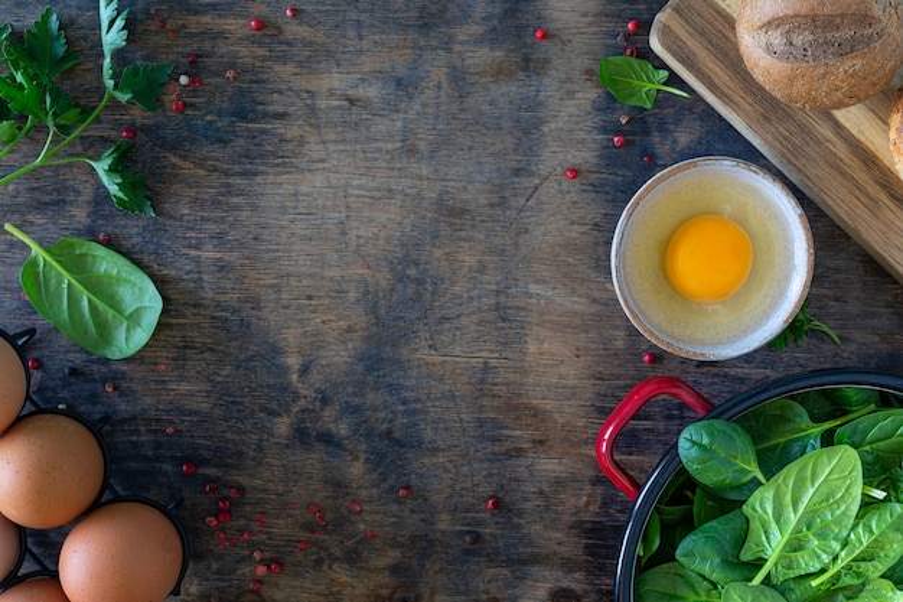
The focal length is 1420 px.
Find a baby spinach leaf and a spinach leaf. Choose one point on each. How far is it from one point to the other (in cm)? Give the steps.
Baby spinach leaf: pixel (785, 432), depth ≈ 70.1 cm
Spinach leaf: pixel (804, 514), depth ≈ 66.7 cm
Gap in the image plane ≈ 3.6 cm
Depth gap = 70.1 - 66.7 = 3.4 cm
Straight-line distance = √(gap in the image plane² + depth gap²) = √(3.6² + 3.4²) = 5.0 cm
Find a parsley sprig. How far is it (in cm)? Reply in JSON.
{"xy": [802, 329], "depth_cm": 74.1}
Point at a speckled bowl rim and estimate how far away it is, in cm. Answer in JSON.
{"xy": [750, 337], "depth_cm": 72.7}
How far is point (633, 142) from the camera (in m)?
0.757
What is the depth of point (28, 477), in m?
0.714
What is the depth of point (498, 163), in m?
0.761
